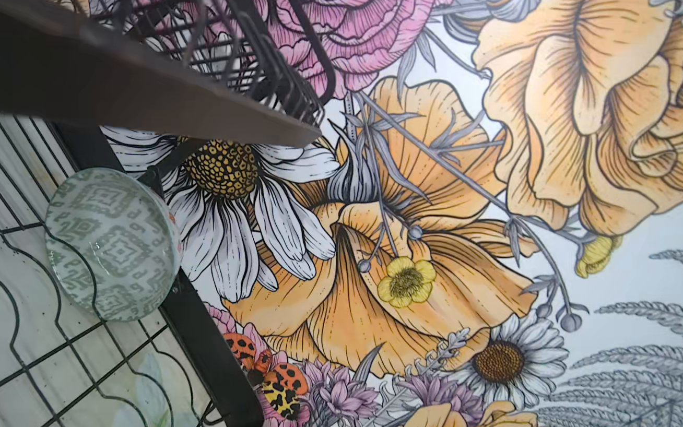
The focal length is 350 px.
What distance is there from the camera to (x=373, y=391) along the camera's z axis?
445 millimetres

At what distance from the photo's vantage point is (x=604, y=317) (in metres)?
0.412

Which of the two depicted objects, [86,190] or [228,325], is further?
[228,325]

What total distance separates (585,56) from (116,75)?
40.5 centimetres

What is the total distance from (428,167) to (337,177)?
3.64 inches

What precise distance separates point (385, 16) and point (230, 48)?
0.502 feet

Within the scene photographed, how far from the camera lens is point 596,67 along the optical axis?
0.367m

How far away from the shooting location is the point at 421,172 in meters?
0.387

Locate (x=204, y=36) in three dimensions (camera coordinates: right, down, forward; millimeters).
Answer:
(-142, -166, 364)

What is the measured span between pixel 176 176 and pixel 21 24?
0.387m

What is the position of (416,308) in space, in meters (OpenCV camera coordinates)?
(0.084, 0.106, 0.418)

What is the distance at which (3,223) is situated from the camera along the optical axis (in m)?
0.229

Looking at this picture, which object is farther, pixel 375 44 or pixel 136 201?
pixel 375 44

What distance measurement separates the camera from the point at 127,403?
246 mm

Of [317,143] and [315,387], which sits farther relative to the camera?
[315,387]

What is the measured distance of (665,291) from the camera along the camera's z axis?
0.404 meters

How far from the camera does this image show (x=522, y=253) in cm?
40.1

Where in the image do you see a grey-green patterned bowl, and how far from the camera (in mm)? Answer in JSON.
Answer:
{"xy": [113, 244], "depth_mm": 301}
